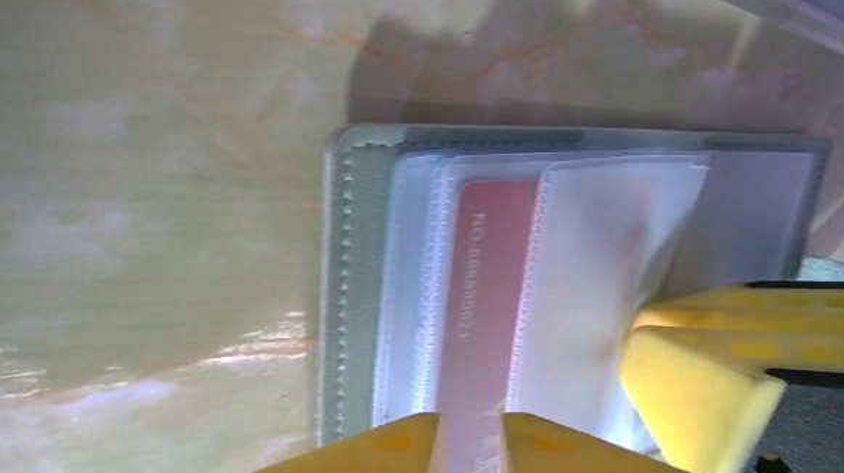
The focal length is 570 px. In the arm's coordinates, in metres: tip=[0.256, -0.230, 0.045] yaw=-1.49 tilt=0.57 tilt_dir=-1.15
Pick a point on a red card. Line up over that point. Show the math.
Red card: at (487, 317)
Where the gripper would land: (409, 340)
Offset right in the image ≈ 0.018 m
Offset up in the image ≈ 0.001 m
Image right, in the arm's axes = (cos(yaw), sin(yaw)) = (cos(-1.49), sin(-1.49)) = (0.081, -0.997)
Image up, in the arm's axes = (-sin(yaw), cos(yaw)) = (0.997, 0.081)
Move = offset right × image right + offset up × image up = 0.018 × (0.081, -0.997) + 0.001 × (0.997, 0.081) = (0.002, -0.018) m
New position = tip + move = (0.256, -0.230) + (0.002, -0.018) = (0.258, -0.248) m
Length of the move = √(0.002² + (-0.018)²) = 0.018 m
Lined up to begin with (within 0.02 m)? 0.018 < 0.02, so yes
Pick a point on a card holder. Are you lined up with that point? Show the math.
Card holder: at (356, 301)
Where the gripper would land: (409, 340)
Offset right in the image ≈ -0.008 m
Offset up in the image ≈ 0.009 m
Image right, in the arm's axes = (cos(yaw), sin(yaw)) = (cos(-1.49), sin(-1.49)) = (0.081, -0.997)
Image up, in the arm's axes = (-sin(yaw), cos(yaw)) = (0.997, 0.081)
Move = offset right × image right + offset up × image up = -0.008 × (0.081, -0.997) + 0.009 × (0.997, 0.081) = (0.008, 0.009) m
New position = tip + move = (0.256, -0.230) + (0.008, 0.009) = (0.264, -0.221) m
Length of the move = √(0.008² + 0.009²) = 0.012 m
Lined up (within 0.02 m)? 0.012 < 0.02, so yes
